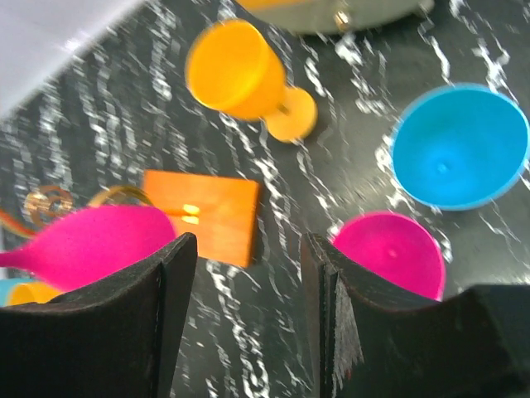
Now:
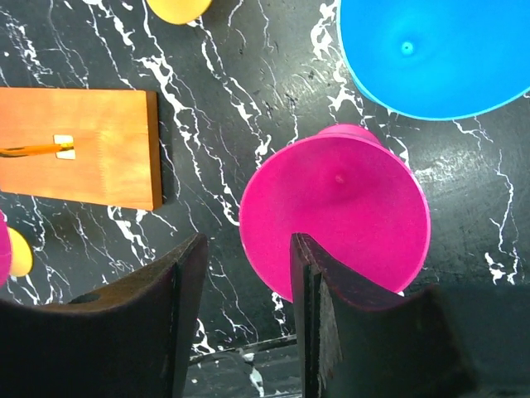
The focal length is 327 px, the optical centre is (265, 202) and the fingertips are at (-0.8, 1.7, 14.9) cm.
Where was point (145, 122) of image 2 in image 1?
[251, 202]
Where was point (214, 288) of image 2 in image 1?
[281, 341]
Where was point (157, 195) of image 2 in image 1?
[250, 256]
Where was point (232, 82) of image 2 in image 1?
[317, 181]
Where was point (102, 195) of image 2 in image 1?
[209, 251]
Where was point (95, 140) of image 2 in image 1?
[214, 211]
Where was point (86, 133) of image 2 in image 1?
[208, 206]
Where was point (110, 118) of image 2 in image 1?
[227, 198]
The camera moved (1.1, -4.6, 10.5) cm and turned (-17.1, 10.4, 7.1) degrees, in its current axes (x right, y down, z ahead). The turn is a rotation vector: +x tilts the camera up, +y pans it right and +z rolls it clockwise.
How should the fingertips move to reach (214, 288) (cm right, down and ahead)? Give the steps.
In image 1: (281, 341)
Lens distortion: small
Corrected for the turn = (281, 341) rotated by (17.1, -10.4, -7.1) degrees = (232, 237)
Disparity in y = 237 - 288 = -51 px
Pixels from centre = 237 - 202 = 35 px
Depth = (focal length · move down - pixels from centre · move ahead) / disparity = (327 · (-4.6) - 35 · 10.5) / (-51) = (-1504.2 - 367.5) / (-51) = -1871.7 / (-51) = 36.7 cm
Right of the camera ≈ -5.8 cm
Down from the camera ≈ 9.8 cm
Offset = (right, down, depth) - fingertips = (-5.8, 9.8, 36.7) - (-0.8, 1.7, 14.9) = (-5.0, 8.1, 21.8) cm
Between the fingers? no
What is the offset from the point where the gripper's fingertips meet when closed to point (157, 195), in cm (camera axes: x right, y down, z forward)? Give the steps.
In image 1: (250, 256)
Lens distortion: small
Corrected for the turn = (250, 256) rotated by (17.1, -10.4, -7.1) degrees = (190, 163)
Disparity in x = 190 - 157 = 33 px
Pixels from centre = 190 - 265 = -75 px
Depth = (focal length · move right - pixels from centre · move ahead) / disparity = (327 · 1.1 - (-75) · 10.5) / 33 = (359.7 - (-787.5)) / 33 = 1147.2 / 33 = 34.8 cm
Right of the camera = (x - centre x) · depth / focal length = (157 - 265) · 34.8 / 327 = -11.5 cm
Down from the camera = (y - centre y) · depth / focal length = (195 - 202) · 34.8 / 327 = -0.7 cm
Offset = (right, down, depth) - fingertips = (-11.5, -0.7, 34.8) - (-0.8, 1.7, 14.9) = (-10.7, -2.4, 19.9) cm
Between the fingers? no
